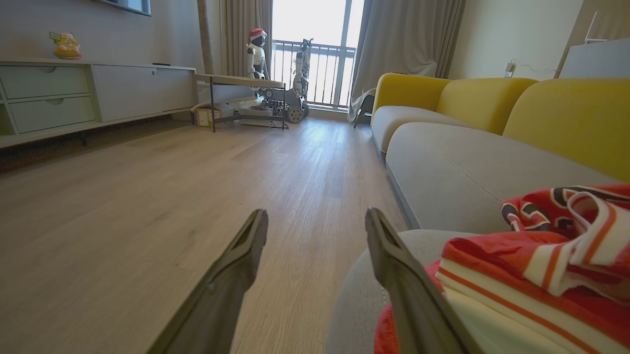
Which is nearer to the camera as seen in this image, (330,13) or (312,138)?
(312,138)

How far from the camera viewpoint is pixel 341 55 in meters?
3.697

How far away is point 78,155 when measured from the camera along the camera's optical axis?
4.543 ft

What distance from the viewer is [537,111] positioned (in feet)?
3.609

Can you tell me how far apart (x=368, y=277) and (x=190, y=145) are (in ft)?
5.843

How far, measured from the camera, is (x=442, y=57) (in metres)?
3.257

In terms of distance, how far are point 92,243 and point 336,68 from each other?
12.228 feet

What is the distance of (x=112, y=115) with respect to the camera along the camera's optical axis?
1.486 meters

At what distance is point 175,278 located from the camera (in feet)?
2.055

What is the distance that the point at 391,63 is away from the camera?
3.366 m

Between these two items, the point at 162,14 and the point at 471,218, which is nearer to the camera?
the point at 471,218

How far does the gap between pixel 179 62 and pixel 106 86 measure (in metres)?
1.333

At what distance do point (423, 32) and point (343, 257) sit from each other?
3.565 metres

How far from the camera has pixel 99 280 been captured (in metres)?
0.589

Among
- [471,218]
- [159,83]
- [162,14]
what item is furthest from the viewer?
[162,14]

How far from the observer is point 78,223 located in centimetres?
79.2

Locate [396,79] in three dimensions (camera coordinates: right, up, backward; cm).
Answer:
(88.1, 102.9, -256.3)

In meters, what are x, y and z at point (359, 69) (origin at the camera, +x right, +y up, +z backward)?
(0.653, 1.542, -3.492)

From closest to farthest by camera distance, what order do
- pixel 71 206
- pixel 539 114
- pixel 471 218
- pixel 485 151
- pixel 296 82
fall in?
pixel 471 218
pixel 485 151
pixel 71 206
pixel 539 114
pixel 296 82

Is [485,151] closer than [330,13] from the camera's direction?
Yes

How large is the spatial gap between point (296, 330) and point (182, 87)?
87.78 inches

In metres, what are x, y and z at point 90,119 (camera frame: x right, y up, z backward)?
(-1.296, 0.332, -1.379)

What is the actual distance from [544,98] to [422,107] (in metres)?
1.479
